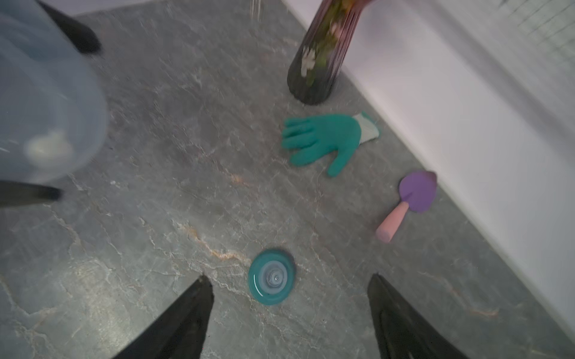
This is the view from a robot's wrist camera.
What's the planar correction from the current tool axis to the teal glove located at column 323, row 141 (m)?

right by 0.065; down by 0.033

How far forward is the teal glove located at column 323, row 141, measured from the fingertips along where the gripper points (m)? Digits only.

0.316

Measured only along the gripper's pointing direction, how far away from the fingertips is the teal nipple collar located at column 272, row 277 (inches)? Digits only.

5.0

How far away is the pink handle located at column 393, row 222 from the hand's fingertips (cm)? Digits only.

31.3

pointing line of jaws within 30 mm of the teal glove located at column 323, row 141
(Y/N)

N

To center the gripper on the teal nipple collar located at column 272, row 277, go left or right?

left

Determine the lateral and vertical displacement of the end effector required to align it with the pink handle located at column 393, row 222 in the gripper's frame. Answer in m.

right by 0.178; down by 0.137

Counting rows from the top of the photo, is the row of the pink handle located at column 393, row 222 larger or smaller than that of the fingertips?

smaller

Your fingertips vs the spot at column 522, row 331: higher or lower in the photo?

higher

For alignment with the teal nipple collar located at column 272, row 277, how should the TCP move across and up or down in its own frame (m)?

left by 0.025; down by 0.156

